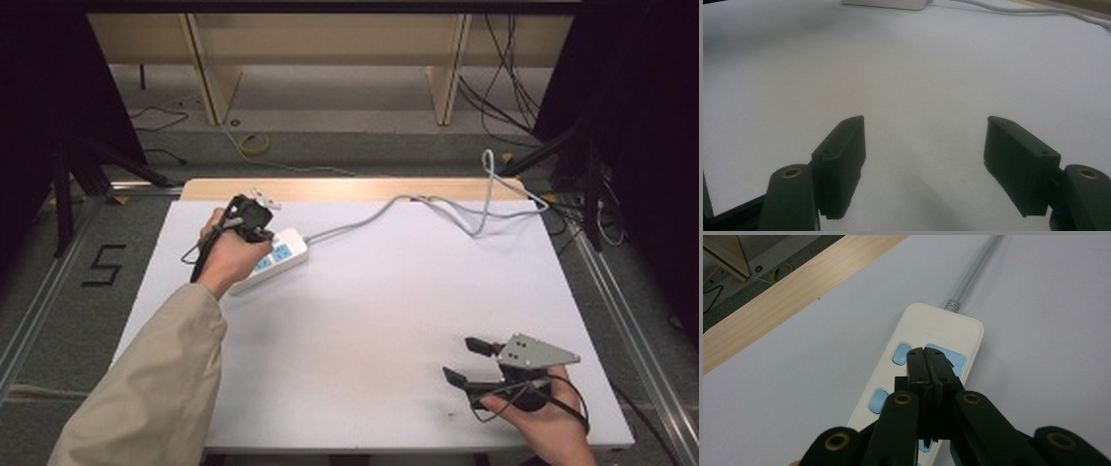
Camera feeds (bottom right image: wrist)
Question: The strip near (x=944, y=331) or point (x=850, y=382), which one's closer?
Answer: The strip near (x=944, y=331).

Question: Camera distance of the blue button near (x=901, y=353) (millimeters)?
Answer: Roughly 175 millimeters.

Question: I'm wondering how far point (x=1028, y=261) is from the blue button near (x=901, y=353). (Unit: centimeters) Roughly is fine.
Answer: Roughly 17 centimeters.

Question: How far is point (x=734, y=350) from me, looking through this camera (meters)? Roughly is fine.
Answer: Roughly 0.29 meters.

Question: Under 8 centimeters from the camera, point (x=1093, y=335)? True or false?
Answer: False.

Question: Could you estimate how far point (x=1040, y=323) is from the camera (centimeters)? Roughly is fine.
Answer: Roughly 19 centimeters.

